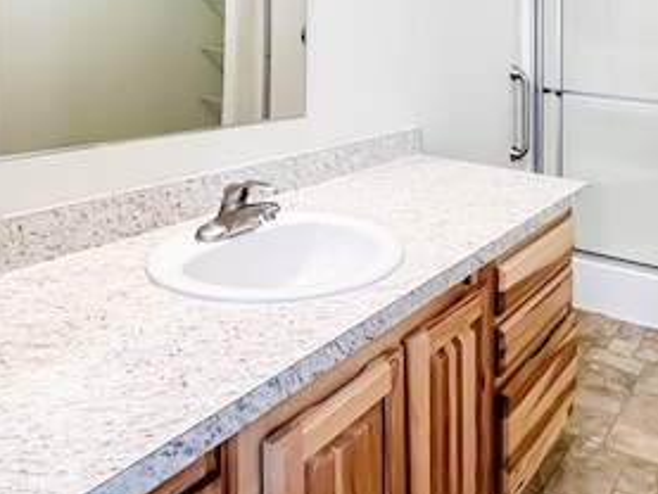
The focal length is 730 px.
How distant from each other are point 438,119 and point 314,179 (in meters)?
0.84

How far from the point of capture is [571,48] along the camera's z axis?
3671 millimetres

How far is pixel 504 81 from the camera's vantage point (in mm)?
3291

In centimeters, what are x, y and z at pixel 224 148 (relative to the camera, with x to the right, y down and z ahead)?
(-24, -23, 171)

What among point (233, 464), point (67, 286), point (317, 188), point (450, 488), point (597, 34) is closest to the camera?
point (233, 464)

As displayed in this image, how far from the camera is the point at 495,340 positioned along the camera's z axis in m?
1.59

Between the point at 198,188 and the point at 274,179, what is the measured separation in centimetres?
26

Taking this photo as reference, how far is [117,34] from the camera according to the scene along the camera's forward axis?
1.47 metres

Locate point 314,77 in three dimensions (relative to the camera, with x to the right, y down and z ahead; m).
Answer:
(-0.03, -0.46, 1.96)

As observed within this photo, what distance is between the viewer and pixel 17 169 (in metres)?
1.29

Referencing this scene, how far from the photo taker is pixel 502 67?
325 cm

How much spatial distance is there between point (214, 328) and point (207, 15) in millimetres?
906

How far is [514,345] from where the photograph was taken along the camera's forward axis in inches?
66.0

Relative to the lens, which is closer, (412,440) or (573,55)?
(412,440)

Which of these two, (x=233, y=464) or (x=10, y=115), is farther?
(x=10, y=115)

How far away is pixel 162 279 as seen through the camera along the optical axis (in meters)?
1.19

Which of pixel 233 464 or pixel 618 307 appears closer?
pixel 233 464

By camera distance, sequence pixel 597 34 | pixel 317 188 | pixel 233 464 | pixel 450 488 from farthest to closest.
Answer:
pixel 597 34
pixel 317 188
pixel 450 488
pixel 233 464

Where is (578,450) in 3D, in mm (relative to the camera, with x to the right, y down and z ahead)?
(824, 668, 2342)

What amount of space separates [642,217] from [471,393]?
8.46ft

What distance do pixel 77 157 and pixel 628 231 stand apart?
3.06 meters

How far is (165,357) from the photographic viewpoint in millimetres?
933

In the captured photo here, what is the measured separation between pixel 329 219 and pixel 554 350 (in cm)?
80
